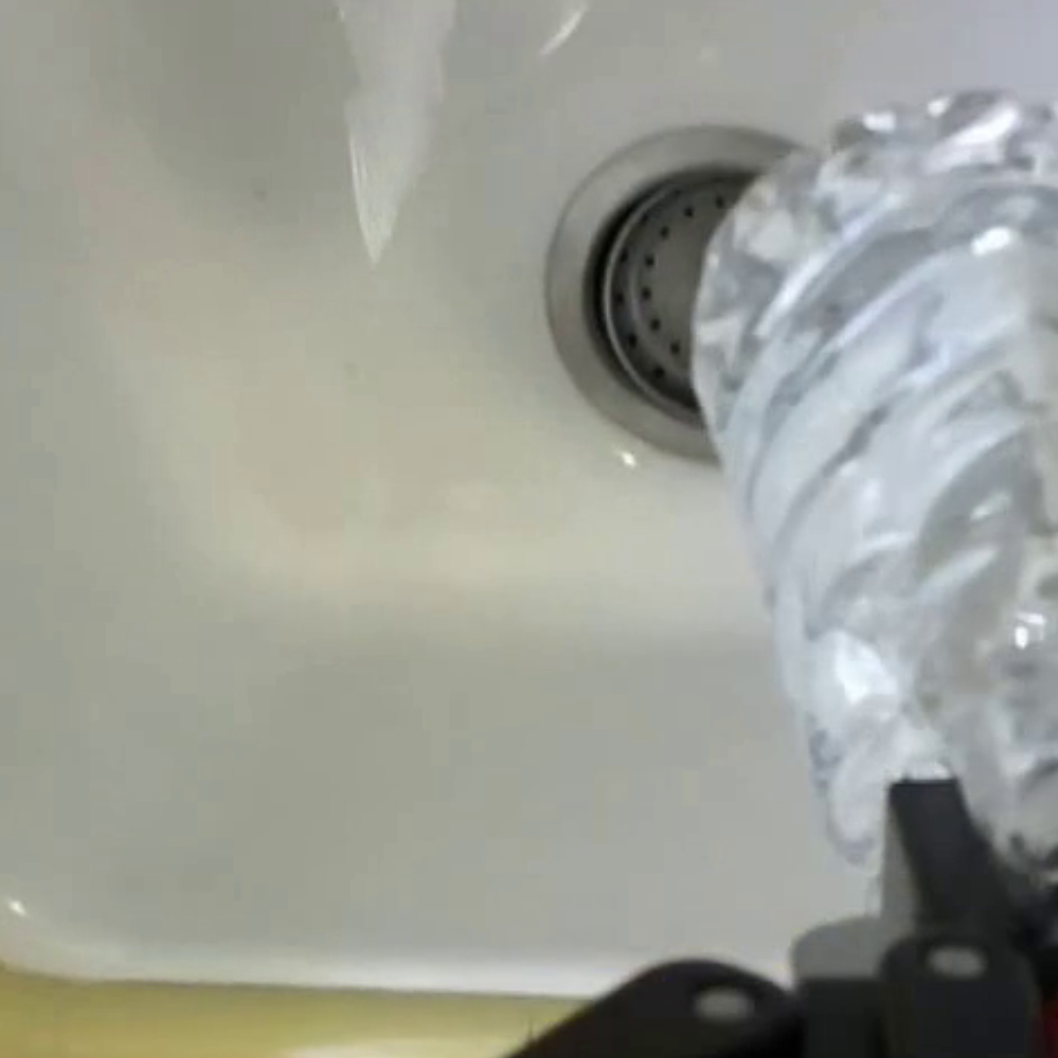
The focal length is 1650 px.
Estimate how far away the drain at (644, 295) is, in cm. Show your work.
Actual span ≈ 9.7 cm
Edges: (614, 419), (686, 131)
Span in the image = sqrt((686 - 614)^2 + (419 - 131)^2) = 297 px
Distance = focal length * actual span / span in the image = 1650 * 9.7 / 297 = 53.9 cm
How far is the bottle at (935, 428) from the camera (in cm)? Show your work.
Actual span ≈ 8.3 cm
Edges: (862, 862), (992, 93)
Span in the image = sqrt((992 - 862)^2 + (862 - 93)^2) = 780 px
Distance = focal length * actual span / span in the image = 1650 * 8.3 / 780 = 17.6 cm
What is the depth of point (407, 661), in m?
0.583
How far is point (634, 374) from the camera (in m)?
0.538
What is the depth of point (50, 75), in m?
0.479
